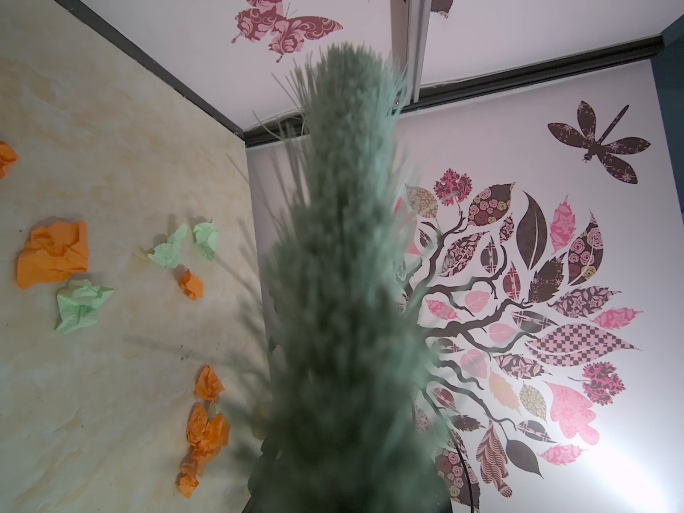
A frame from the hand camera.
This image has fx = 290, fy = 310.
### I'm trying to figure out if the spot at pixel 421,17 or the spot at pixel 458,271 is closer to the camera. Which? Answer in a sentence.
Between the spot at pixel 421,17 and the spot at pixel 458,271, the one closer to the camera is the spot at pixel 421,17.

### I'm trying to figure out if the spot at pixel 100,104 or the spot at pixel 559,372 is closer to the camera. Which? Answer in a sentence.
Between the spot at pixel 100,104 and the spot at pixel 559,372, the one closer to the camera is the spot at pixel 100,104.

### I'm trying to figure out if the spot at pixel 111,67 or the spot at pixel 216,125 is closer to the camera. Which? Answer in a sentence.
Between the spot at pixel 111,67 and the spot at pixel 216,125, the one closer to the camera is the spot at pixel 111,67.

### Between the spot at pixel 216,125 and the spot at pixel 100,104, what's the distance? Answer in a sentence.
The estimated distance from the spot at pixel 100,104 to the spot at pixel 216,125 is 10.3 in.

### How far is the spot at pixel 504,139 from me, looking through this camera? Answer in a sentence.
The estimated depth of the spot at pixel 504,139 from the camera is 26.5 in.

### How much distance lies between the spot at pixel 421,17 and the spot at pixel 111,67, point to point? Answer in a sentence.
The spot at pixel 111,67 lies at a distance from the spot at pixel 421,17 of about 17.6 in.

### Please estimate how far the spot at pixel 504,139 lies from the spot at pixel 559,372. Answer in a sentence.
The actual distance between the spot at pixel 504,139 and the spot at pixel 559,372 is close to 20.2 in.

